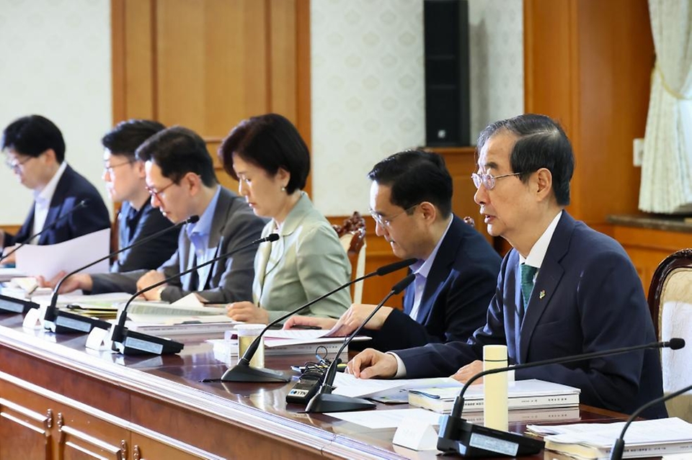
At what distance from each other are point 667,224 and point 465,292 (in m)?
3.95

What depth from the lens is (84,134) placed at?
10444 millimetres

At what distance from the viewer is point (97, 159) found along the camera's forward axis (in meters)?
10.5

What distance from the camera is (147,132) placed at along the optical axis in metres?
7.45

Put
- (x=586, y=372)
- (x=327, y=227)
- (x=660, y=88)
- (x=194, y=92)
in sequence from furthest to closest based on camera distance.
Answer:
(x=194, y=92) → (x=660, y=88) → (x=327, y=227) → (x=586, y=372)

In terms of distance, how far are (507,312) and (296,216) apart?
176 centimetres

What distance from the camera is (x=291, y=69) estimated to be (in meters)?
10.8

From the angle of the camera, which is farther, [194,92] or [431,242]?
[194,92]

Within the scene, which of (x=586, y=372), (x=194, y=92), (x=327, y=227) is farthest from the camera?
(x=194, y=92)

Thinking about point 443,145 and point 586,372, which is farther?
point 443,145

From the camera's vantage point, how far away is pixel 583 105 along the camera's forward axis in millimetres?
8971

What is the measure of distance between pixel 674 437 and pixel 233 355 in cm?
164

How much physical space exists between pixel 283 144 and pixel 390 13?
18.1 ft

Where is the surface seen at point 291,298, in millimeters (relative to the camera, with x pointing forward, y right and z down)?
(5412, -166, 209)

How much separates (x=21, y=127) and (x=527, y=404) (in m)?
5.41

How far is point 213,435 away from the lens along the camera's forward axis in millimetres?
3425

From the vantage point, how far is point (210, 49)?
34.8 feet

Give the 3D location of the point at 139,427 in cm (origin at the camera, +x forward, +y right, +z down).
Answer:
(394, -46, 44)

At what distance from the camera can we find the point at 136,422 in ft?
13.0

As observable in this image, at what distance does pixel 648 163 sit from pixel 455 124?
196cm

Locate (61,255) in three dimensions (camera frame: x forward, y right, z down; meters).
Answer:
(6.37, -1.02, 0.09)

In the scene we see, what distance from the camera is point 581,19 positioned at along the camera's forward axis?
8926 mm
